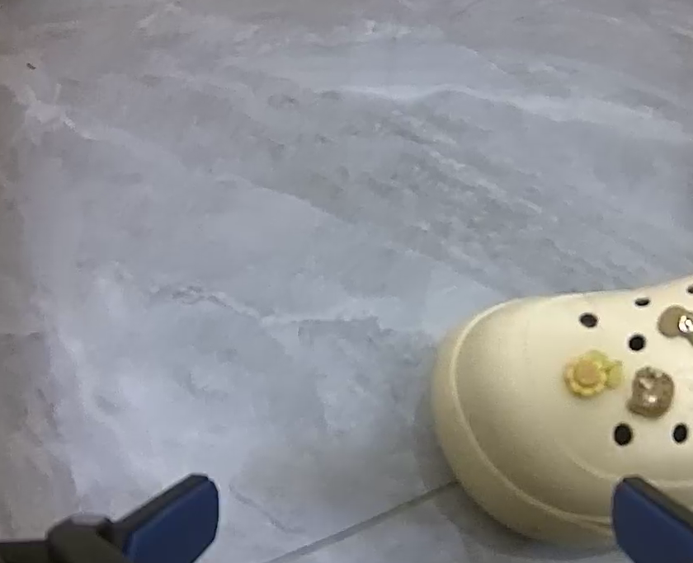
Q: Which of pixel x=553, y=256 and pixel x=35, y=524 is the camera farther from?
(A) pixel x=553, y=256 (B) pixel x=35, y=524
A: A
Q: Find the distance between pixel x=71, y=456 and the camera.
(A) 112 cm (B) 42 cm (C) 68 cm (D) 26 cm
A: D
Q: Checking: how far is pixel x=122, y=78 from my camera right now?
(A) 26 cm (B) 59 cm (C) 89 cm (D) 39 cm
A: D
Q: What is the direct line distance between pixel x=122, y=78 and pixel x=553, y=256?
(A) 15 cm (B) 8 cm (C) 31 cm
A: C
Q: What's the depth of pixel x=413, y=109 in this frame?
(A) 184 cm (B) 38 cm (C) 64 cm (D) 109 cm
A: B
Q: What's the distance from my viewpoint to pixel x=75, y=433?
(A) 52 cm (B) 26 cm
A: B
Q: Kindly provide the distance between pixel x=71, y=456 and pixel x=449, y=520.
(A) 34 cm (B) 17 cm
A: B
